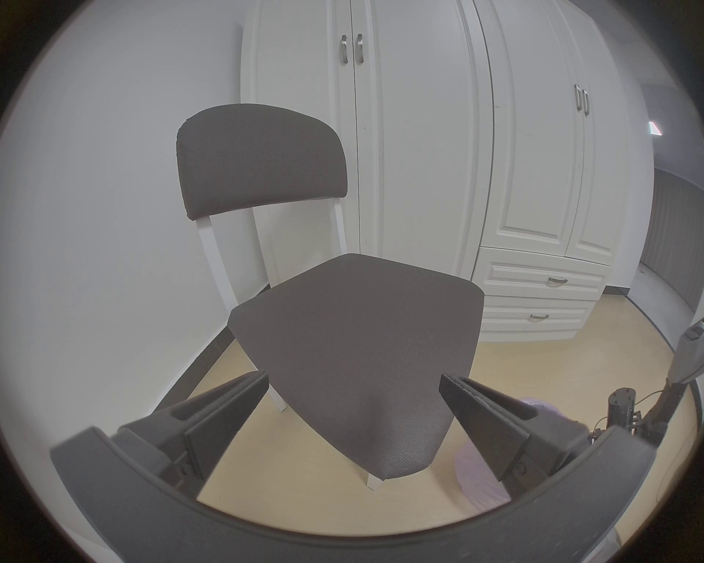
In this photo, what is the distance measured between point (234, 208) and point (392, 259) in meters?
0.488

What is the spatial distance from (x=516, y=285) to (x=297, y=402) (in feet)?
2.601

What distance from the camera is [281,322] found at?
27.7 centimetres

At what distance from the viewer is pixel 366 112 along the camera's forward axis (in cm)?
42.3

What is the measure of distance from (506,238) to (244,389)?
2.415 feet

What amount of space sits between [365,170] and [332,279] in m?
0.350

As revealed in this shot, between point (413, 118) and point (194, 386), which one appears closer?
point (413, 118)

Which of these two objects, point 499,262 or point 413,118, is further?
point 499,262

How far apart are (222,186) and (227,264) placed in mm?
634

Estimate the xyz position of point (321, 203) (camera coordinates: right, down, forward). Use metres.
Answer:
(-0.096, -0.253, 0.575)

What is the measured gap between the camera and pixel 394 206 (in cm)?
54.6

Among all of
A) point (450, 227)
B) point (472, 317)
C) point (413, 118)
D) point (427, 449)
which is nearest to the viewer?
point (427, 449)

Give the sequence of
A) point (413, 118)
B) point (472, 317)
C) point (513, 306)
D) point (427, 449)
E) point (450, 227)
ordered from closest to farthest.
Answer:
point (427, 449) < point (472, 317) < point (413, 118) < point (450, 227) < point (513, 306)

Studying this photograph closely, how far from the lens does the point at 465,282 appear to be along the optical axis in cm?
36.4

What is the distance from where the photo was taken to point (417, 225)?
0.561 m

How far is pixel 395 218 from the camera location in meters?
0.564

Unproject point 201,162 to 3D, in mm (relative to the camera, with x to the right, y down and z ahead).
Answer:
(-231, -185, 214)

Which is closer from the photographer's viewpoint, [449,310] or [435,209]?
[449,310]

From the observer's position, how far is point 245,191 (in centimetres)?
28.3

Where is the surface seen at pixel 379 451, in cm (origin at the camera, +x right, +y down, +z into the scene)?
(2.3, 14.0, 12.4)

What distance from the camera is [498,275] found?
57.3 centimetres

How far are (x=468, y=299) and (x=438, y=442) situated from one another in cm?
25.1

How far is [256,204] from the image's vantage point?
0.323 m
